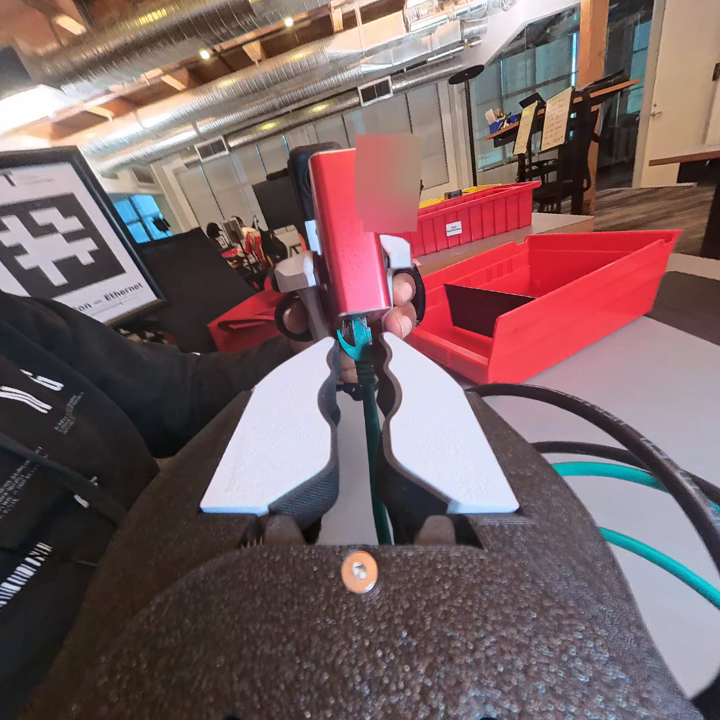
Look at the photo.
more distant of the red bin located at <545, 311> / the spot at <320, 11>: spot at <320, 11>
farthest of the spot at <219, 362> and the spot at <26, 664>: spot at <219, 362>
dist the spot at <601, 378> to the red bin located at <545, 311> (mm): 99
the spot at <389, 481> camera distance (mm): 72
